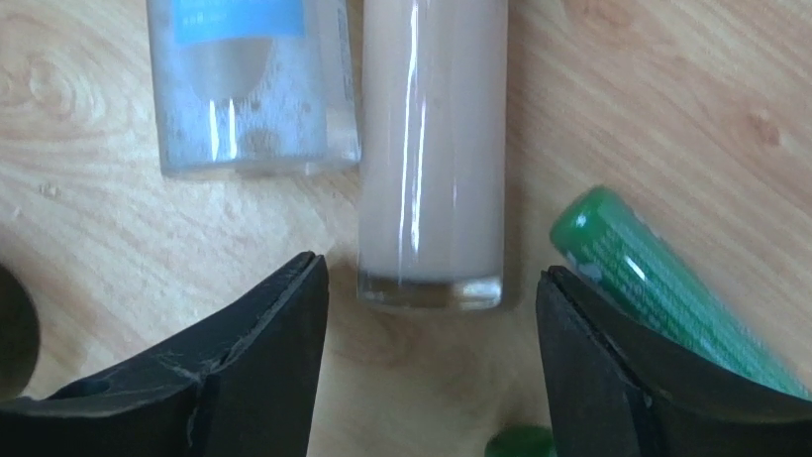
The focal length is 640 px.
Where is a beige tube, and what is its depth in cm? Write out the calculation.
Position in the image: (432, 106)
Opposite edges: (363, 79), (506, 82)
Apparent span = √((506 - 363)² + (82 - 79)²) = 143 px
Real span ≈ 3.0 cm
Depth = focal length · real span / apparent span = 640 · 3.0 / 143 = 13.4 cm
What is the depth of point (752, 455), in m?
0.048
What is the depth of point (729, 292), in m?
0.151
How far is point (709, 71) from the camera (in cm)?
15.2
